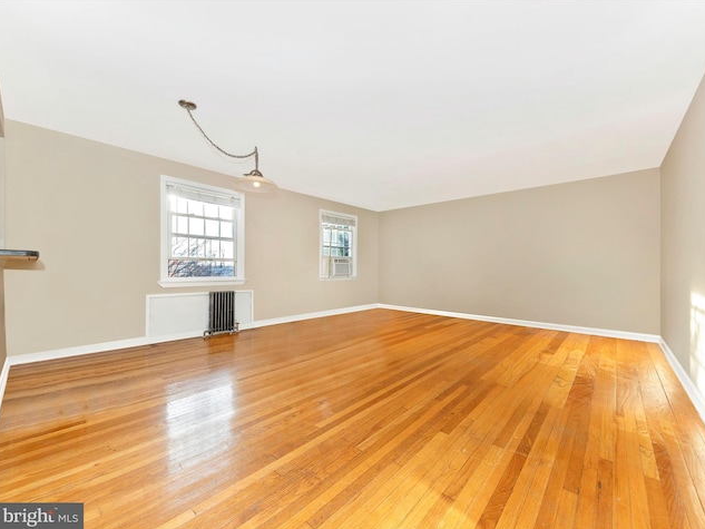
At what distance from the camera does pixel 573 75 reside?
226cm

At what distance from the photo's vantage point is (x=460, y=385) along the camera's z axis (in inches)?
107

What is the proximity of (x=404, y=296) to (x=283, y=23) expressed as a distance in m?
6.37

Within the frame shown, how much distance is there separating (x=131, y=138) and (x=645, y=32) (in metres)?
4.95

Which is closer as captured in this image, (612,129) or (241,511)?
(241,511)

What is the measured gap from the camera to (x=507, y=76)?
2285 millimetres

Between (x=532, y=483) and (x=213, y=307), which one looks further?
(x=213, y=307)

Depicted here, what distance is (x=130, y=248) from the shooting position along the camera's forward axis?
156 inches

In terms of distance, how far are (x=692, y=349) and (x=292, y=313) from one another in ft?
18.0

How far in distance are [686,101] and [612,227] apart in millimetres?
2560

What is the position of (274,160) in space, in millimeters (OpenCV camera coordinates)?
(-1150, -1529, 4238)

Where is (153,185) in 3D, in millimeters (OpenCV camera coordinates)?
(-2875, -1140, 4146)

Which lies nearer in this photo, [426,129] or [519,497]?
[519,497]

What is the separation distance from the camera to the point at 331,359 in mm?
3514

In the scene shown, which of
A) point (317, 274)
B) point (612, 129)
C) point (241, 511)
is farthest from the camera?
point (317, 274)

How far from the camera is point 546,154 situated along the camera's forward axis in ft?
12.8

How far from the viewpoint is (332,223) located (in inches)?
270

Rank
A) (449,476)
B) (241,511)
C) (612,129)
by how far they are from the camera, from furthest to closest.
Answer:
(612,129)
(449,476)
(241,511)

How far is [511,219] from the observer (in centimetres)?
571

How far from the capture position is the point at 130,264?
3.95 m

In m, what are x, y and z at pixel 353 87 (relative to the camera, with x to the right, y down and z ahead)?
(0.01, -1.52, 2.46)

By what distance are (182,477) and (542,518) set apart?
177 cm

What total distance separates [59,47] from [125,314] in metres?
3.07
